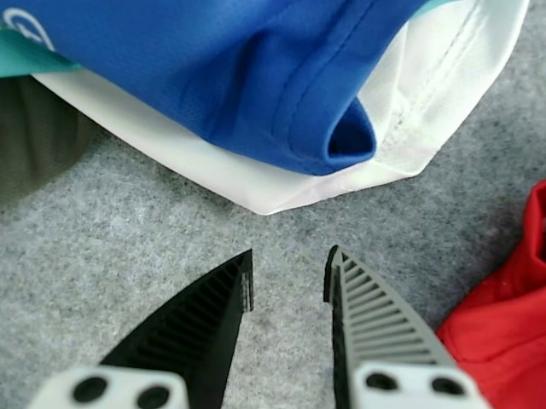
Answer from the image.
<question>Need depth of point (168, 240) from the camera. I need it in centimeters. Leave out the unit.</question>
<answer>13.5</answer>
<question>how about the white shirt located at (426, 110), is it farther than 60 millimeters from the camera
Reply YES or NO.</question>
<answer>YES</answer>
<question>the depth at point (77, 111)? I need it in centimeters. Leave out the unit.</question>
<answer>11.9</answer>
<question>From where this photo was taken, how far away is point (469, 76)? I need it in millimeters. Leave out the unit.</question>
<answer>118</answer>
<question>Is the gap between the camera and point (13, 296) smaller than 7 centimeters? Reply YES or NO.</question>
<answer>NO</answer>
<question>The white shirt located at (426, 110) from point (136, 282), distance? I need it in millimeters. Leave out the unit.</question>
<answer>113</answer>
